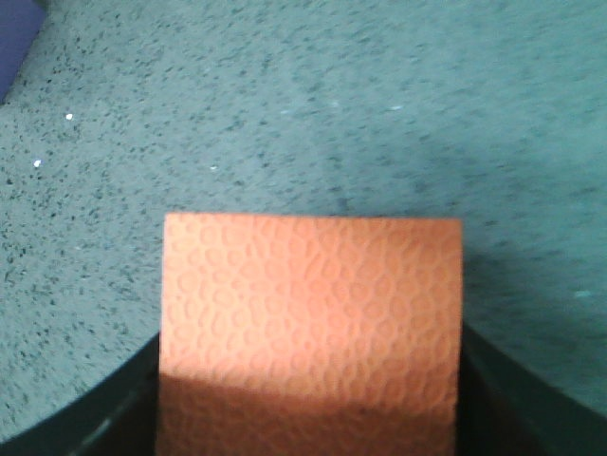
Of pixel x=110, y=121 and pixel x=272, y=228, which is a longer way from the camera?
Pixel x=110, y=121
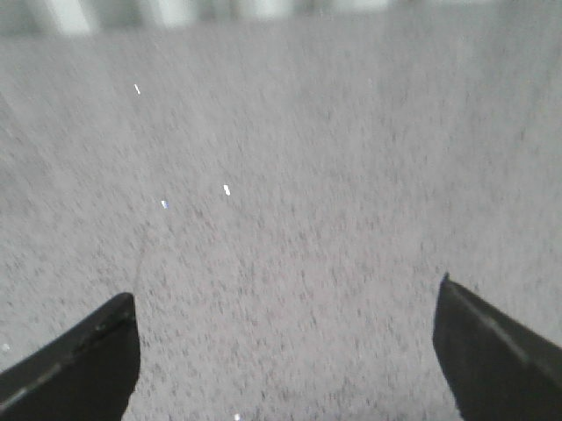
Of pixel x=456, y=69 and pixel x=17, y=217, which is a longer way from the camera?
Pixel x=456, y=69
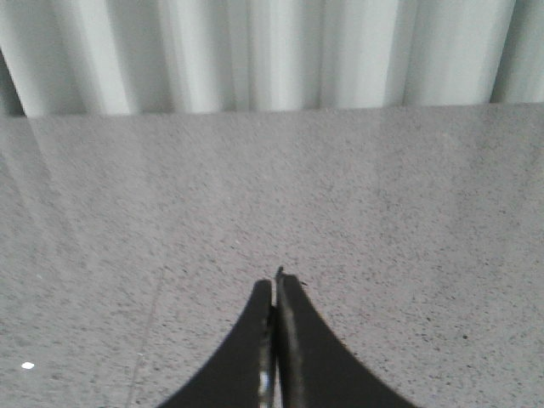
Of pixel x=263, y=242 and pixel x=265, y=182, which is a longer way from the camera?
Pixel x=265, y=182
